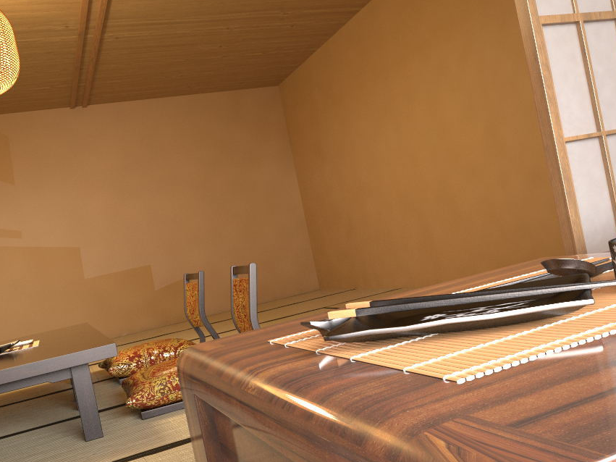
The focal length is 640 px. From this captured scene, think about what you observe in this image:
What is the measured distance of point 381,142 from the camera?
5807 millimetres

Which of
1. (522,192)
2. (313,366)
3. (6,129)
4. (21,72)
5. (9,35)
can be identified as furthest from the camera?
(6,129)

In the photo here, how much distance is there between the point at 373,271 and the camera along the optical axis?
6.38m

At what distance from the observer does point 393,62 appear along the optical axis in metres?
5.40

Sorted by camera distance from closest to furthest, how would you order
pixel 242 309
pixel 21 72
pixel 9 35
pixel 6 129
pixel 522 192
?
pixel 242 309, pixel 9 35, pixel 522 192, pixel 21 72, pixel 6 129

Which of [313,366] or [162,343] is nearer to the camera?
[313,366]

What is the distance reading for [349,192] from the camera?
6536 mm

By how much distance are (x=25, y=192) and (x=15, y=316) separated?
4.19 ft

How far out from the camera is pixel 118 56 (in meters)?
5.60

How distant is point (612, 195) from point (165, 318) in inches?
234

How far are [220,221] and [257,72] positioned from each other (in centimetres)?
170

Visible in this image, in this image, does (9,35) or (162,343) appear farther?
(162,343)

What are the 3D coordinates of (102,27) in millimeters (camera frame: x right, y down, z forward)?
(-1545, -1530, 4851)

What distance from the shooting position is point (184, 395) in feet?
2.17

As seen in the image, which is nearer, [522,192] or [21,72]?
[522,192]

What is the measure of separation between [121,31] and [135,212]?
239 centimetres

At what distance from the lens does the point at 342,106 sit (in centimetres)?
635

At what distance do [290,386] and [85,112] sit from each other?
7.05 metres

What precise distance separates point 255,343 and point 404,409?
1.07 ft

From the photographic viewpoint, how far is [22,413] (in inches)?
131

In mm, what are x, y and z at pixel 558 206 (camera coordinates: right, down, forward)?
(610, -61, 1577)

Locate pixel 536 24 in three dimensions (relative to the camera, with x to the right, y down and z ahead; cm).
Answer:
(55, -49, 156)

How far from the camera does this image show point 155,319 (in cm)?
695
